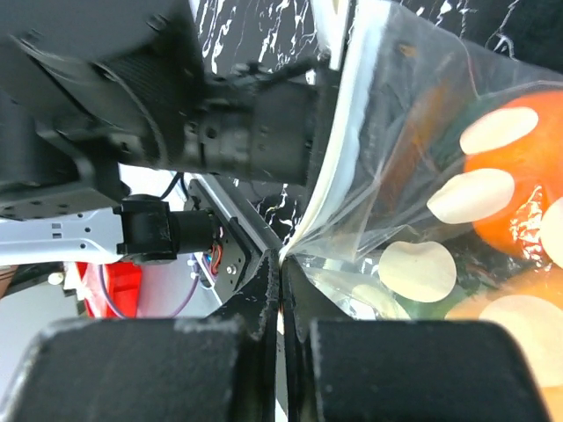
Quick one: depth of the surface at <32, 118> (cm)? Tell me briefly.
Depth: 16.1 cm.

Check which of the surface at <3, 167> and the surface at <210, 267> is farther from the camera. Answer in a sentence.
The surface at <210, 267> sits farther back.

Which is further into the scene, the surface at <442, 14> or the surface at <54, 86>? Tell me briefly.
Farther: the surface at <442, 14>

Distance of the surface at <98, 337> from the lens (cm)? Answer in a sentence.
Its depth is about 3.4 cm.

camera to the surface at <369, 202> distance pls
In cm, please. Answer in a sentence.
The depth is 17.9 cm.

